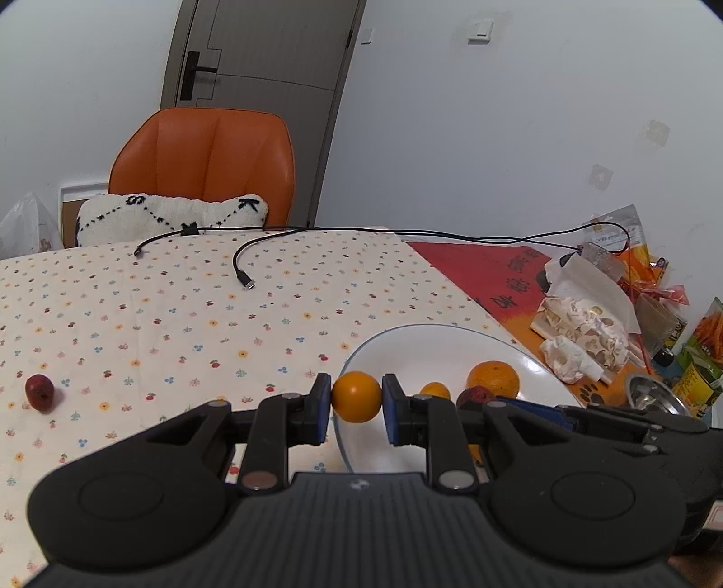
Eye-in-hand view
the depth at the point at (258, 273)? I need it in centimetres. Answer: 36.5 cm
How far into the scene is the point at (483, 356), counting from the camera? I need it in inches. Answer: 10.9 in
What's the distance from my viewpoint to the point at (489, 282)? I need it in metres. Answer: 0.506 m
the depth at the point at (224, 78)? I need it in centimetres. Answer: 117.9 cm
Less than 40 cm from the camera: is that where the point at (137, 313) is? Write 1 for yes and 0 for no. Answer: 1
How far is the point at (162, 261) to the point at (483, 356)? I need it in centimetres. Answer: 35.3 cm
